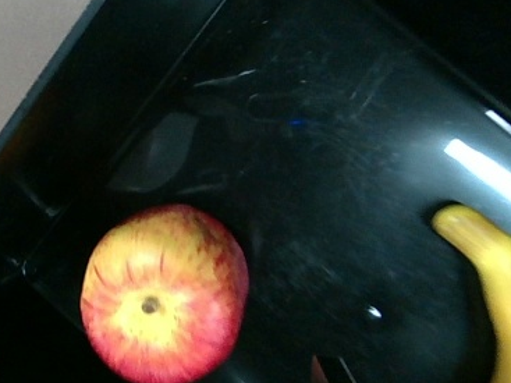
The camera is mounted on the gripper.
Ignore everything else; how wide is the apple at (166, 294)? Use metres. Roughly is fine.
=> 0.07 m
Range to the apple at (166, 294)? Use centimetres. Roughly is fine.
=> 20 cm
